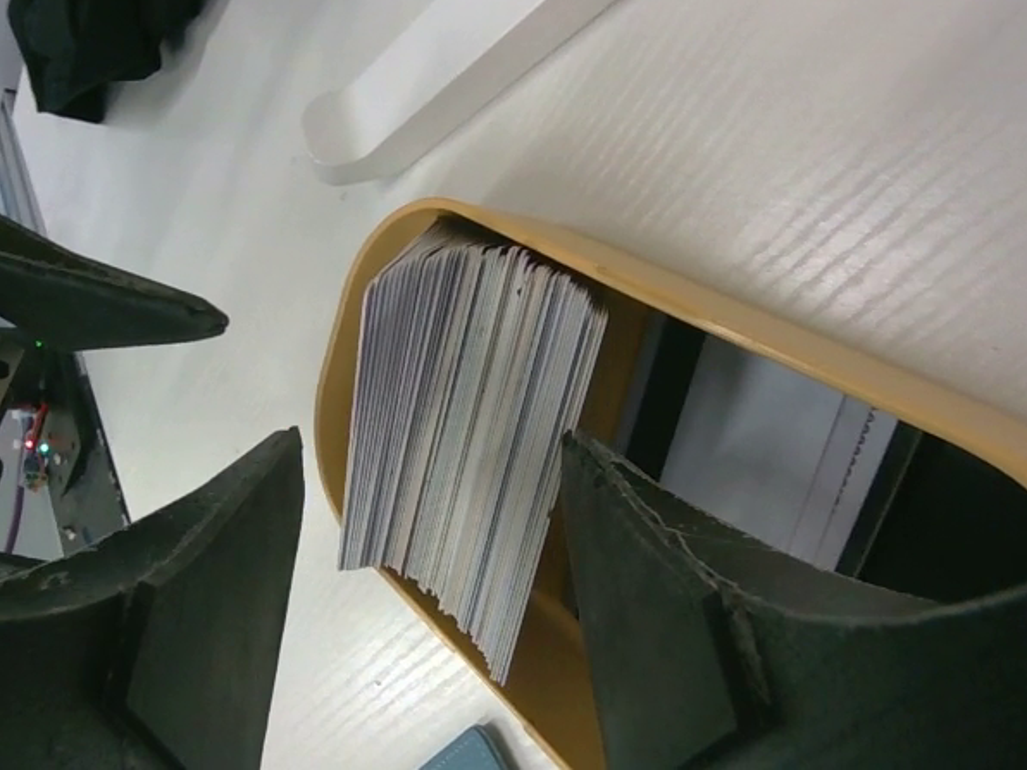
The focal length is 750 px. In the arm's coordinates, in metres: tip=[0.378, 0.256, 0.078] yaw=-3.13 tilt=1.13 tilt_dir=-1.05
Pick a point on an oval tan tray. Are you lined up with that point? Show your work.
Oval tan tray: pixel (545, 693)
Spot straight below the gripper: (494, 437)
Error right in the image ≈ 0.003 m
Error up in the image ≈ -0.058 m
Image right, in the arm's axes = (cos(yaw), sin(yaw)) = (cos(-3.13), sin(-3.13)) = (-1.000, -0.012)
Image up, in the arm's axes = (-sin(yaw), cos(yaw)) = (0.012, -1.000)
Move = error right × image right + error up × image up = 0.003 × (-1.000, -0.012) + (-0.058) × (0.012, -1.000) = (-0.004, 0.058) m
Goal = tip + move = (0.378, 0.256) + (-0.004, 0.058) = (0.374, 0.314) m
Length of the move = √((-0.004)² + 0.058²) = 0.058 m
Lined up (within 0.02 m)? 0.058 ≥ 0.02, so no
